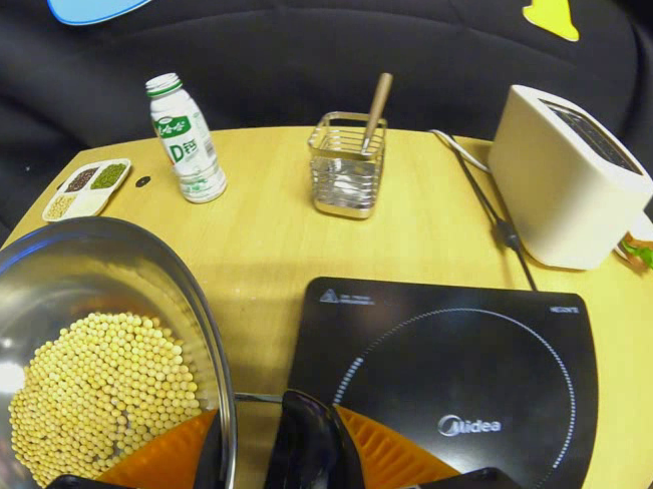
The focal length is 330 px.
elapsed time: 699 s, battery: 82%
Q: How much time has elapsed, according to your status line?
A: The elapsed time is 699 seconds.
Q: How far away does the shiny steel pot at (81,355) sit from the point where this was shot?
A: 169 millimeters
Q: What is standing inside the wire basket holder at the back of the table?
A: A stick-like utensil with a brownish handle is leaning inside the wire basket.
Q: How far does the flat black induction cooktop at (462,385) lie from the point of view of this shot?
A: 208 millimeters
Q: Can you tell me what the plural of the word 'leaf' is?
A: The plural of 'leaf' is 'leaves'.
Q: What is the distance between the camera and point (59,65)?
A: 411 millimeters
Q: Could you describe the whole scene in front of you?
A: I'm looking at a light wooden table set against dark fabric, with kitchen items spread across it. A shiny metal container of round yellowish beans is on the left, and a flat black cooktop is on the right. Behind them are a white and green bottle, a wire basket, a small divided dish and a white appliance.
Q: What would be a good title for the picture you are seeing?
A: A Kitchen Table Ready for Cooking.
